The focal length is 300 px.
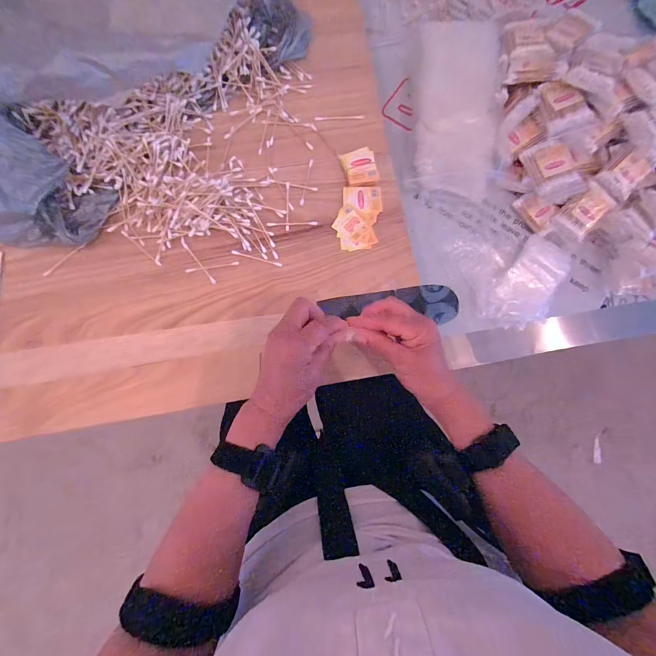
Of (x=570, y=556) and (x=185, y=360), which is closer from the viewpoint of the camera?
(x=570, y=556)

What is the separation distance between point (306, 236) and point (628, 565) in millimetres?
448

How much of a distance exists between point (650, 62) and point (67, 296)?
2.839 feet

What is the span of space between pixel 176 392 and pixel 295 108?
441 mm

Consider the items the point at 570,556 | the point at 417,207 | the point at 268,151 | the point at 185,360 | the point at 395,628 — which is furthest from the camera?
the point at 417,207

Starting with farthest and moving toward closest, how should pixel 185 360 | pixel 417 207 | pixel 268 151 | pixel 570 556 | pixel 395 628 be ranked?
1. pixel 417 207
2. pixel 268 151
3. pixel 185 360
4. pixel 570 556
5. pixel 395 628

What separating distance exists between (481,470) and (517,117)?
0.500 m

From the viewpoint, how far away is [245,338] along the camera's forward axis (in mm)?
411

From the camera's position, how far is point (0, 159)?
33.5 cm

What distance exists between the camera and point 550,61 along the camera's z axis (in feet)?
1.414

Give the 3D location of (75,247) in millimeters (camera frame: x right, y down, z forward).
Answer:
(-342, -108, 402)

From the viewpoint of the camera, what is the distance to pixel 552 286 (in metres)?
0.453

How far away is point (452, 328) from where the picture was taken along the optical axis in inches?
18.30

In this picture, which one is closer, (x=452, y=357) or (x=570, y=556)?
(x=570, y=556)

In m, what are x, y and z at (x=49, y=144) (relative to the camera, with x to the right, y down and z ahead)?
(-0.375, -0.247, 0.400)

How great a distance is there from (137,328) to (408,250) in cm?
39.2

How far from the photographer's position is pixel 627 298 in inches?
18.84

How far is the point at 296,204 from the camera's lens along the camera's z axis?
0.425 metres

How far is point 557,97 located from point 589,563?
21.92 inches

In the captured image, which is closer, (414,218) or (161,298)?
(161,298)

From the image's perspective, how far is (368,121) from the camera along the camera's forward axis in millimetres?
454

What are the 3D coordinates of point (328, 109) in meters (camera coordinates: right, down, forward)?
(0.001, -0.335, 0.455)

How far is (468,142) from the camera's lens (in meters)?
0.466
